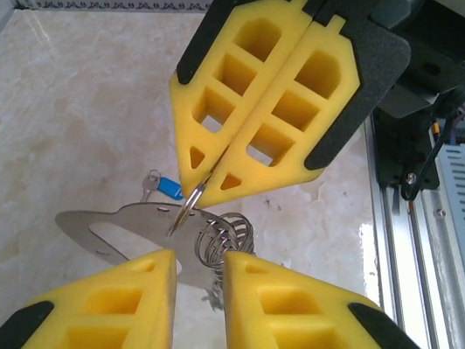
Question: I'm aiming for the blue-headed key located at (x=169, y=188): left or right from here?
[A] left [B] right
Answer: A

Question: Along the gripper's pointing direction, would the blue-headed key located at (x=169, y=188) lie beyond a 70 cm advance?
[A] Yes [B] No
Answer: B

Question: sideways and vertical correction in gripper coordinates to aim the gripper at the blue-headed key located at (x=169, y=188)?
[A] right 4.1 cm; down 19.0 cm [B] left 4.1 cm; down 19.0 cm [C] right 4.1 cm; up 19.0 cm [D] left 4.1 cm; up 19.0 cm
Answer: B

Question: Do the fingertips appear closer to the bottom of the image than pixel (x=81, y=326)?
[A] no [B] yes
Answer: A

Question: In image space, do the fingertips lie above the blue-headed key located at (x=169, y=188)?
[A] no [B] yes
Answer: A

